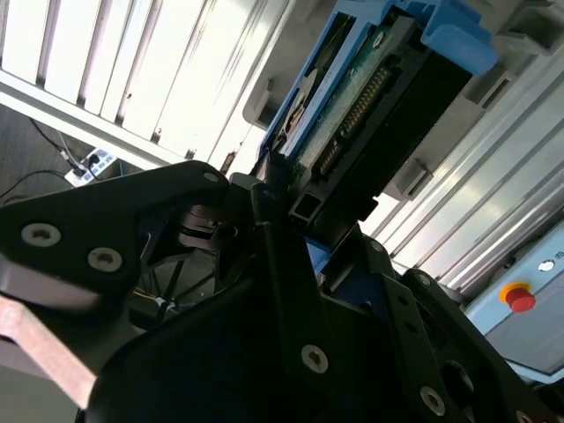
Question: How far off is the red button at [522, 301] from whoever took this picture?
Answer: Approx. 413mm

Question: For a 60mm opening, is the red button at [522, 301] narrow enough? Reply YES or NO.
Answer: YES

